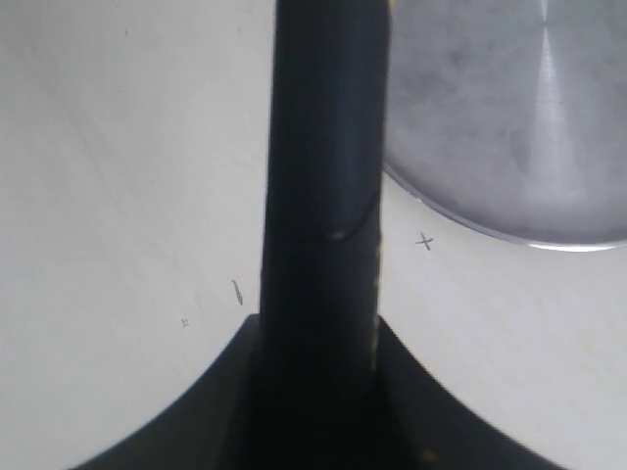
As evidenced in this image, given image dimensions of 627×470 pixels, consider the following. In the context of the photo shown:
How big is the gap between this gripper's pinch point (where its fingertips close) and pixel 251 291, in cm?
14.5

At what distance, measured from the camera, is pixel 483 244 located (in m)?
0.262

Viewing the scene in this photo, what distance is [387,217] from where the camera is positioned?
10.44 inches

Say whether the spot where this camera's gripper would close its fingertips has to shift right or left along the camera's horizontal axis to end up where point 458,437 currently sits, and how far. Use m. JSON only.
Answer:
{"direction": "right", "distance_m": 0.019}

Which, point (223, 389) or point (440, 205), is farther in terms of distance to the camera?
point (440, 205)

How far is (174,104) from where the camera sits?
276 millimetres

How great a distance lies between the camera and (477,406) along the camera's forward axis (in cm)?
25.0

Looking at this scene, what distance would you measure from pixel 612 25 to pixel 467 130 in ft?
0.345

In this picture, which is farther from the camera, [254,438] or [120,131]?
[120,131]

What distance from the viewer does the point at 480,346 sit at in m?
0.255

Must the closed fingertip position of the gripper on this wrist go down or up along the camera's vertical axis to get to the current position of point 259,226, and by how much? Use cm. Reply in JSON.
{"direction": "up", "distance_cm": 2.8}

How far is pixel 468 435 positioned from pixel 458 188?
20.9 centimetres

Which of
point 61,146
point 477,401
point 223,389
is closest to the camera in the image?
point 223,389

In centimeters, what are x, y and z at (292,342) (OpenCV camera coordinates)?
(-0.3, 2.2, 8.4)

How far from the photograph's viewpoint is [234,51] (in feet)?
0.918

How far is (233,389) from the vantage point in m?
0.082

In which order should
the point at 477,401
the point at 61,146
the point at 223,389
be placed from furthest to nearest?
the point at 61,146 → the point at 477,401 → the point at 223,389

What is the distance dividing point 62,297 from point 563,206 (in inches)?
10.80

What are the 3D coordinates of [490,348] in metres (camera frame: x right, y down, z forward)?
(0.093, 0.069, 0.255)

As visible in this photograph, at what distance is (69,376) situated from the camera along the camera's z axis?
257 mm

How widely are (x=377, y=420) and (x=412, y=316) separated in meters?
0.176

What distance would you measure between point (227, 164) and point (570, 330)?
20.4cm

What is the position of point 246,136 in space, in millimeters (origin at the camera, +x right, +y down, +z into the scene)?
(-37, -45, 273)

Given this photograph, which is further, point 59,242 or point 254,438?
point 59,242

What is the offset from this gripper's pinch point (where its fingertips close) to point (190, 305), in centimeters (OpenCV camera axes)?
(-6.7, 1.5, 14.1)

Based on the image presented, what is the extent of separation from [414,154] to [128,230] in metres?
0.163

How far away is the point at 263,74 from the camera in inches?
10.92
